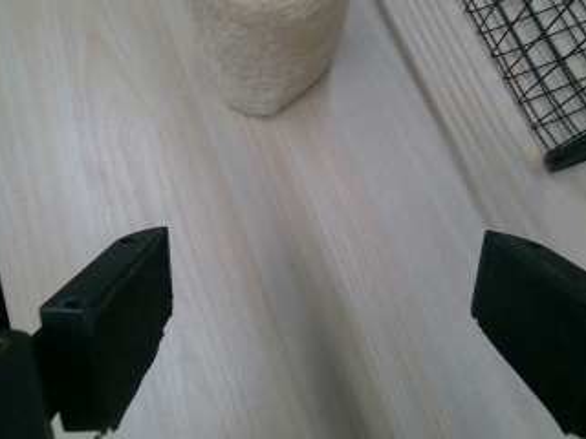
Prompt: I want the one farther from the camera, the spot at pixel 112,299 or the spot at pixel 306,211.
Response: spot at pixel 306,211

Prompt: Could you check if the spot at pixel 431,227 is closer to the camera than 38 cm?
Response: Yes

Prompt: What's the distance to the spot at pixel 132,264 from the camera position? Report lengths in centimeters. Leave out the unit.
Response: 7.7

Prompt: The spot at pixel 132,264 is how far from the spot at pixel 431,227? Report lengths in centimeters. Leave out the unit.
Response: 13.1

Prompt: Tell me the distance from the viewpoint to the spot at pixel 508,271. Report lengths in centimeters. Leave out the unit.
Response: 8.7

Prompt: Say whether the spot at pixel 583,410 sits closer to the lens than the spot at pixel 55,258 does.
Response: Yes

